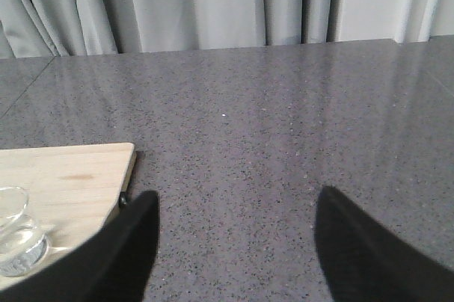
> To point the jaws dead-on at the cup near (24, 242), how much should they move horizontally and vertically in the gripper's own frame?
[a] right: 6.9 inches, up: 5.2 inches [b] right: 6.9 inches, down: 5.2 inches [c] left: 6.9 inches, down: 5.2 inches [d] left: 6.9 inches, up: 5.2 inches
c
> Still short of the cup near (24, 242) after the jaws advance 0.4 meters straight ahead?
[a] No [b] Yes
a
